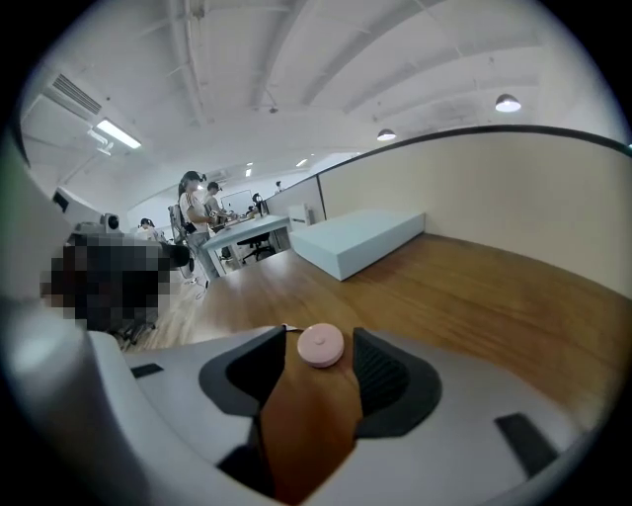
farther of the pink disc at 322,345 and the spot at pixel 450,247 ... the spot at pixel 450,247
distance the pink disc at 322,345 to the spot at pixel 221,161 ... 4.2 meters
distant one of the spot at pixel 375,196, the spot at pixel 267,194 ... the spot at pixel 267,194
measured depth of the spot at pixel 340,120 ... 3.6 meters
